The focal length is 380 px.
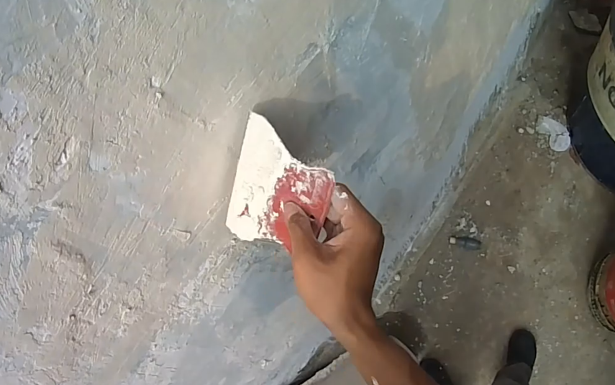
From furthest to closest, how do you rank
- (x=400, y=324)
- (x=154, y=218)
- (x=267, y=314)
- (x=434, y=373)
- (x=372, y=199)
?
1. (x=400, y=324)
2. (x=434, y=373)
3. (x=372, y=199)
4. (x=267, y=314)
5. (x=154, y=218)

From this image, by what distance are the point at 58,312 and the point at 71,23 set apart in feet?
0.771

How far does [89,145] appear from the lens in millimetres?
235

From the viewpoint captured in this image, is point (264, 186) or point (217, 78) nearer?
point (217, 78)

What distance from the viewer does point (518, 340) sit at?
45.15 inches

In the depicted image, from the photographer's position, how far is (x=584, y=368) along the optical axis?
1051mm

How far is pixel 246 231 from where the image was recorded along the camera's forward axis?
0.369m

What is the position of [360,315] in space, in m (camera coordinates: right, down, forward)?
(0.040, 0.093, 0.276)

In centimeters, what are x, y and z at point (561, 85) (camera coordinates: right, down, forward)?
(115.8, -52.9, 142.2)

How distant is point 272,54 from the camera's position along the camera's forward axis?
338 millimetres

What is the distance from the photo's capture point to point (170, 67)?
0.852 ft

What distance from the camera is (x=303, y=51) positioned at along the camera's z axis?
369 mm

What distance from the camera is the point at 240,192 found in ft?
1.197

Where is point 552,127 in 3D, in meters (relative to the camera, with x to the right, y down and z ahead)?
(1.018, -0.303, 1.344)

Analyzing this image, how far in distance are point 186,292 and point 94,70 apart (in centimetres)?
28.4

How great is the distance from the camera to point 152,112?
0.875 feet

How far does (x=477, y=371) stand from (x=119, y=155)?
4.573ft

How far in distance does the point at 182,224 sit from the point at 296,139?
16.3 centimetres

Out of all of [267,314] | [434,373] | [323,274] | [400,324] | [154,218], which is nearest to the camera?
[323,274]

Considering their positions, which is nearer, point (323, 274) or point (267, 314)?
point (323, 274)

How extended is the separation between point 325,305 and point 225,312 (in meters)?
0.282

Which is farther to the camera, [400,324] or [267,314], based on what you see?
[400,324]

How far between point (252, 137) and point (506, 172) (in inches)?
52.45
